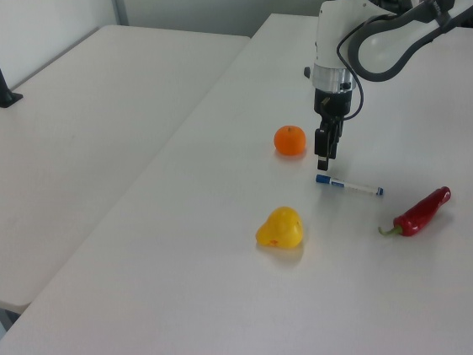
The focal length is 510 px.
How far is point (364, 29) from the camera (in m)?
0.866
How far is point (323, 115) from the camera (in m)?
1.032
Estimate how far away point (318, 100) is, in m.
1.031
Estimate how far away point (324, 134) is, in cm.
101.3
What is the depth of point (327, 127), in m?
1.036
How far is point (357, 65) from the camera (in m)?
0.885
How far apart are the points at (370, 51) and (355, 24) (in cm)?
11.3
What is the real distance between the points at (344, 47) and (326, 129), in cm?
16.5
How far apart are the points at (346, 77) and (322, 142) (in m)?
0.135
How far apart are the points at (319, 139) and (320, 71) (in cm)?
13.5
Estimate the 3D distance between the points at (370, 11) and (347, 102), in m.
0.180
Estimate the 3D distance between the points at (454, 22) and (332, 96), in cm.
26.6
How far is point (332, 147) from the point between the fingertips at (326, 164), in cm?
4.1
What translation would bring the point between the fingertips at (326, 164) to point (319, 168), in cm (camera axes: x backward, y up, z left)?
3.6, -0.8, 2.2
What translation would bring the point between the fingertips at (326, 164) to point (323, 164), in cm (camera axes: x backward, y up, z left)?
4.4, -0.1, 1.4
